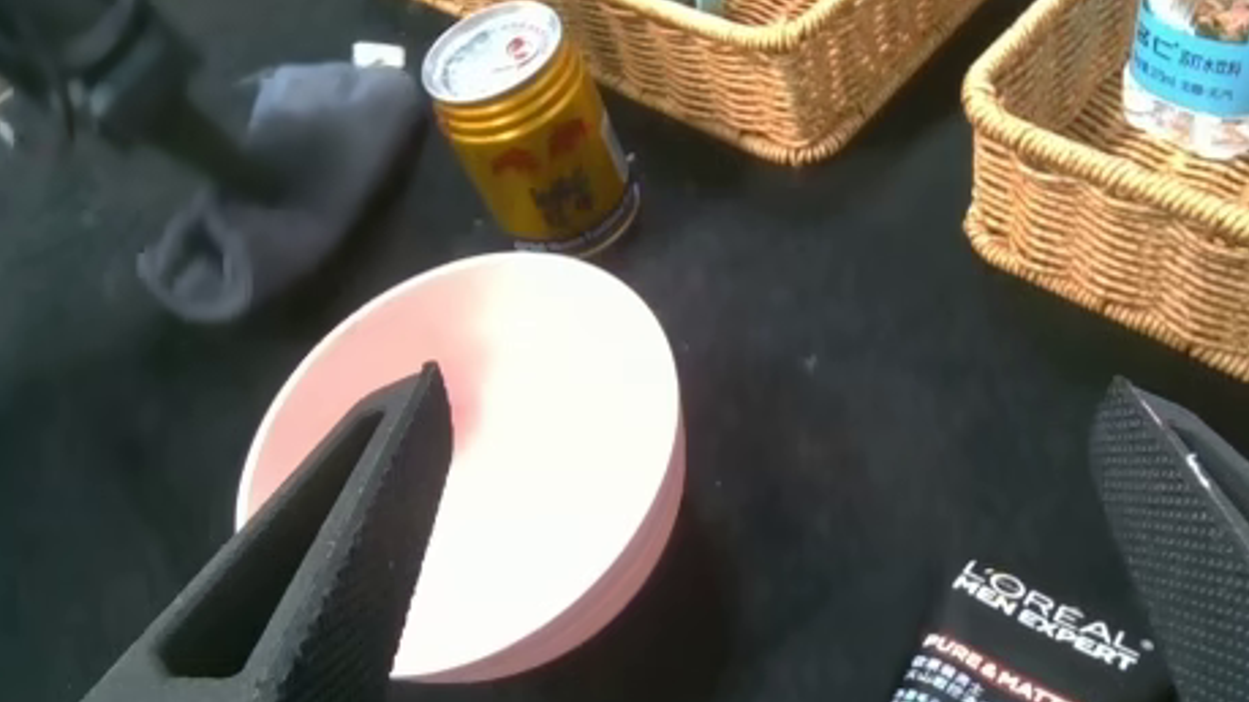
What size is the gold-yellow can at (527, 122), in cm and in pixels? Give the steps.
Real span ≈ 10.7 cm
Opposite edges: (473, 14), (592, 252)
Span in the image = √((592 - 473)² + (252 - 14)²) = 266 px
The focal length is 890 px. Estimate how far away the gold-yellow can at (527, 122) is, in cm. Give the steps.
Depth = focal length · real span / span in the image = 890 · 10.7 / 266 = 35.8 cm
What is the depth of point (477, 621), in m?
0.307
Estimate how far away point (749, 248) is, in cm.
38.6
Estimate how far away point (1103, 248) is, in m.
0.298
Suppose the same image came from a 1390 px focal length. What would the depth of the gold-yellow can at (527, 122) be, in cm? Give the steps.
Depth = focal length · real span / span in the image = 1390 · 10.7 / 266 = 55.9 cm
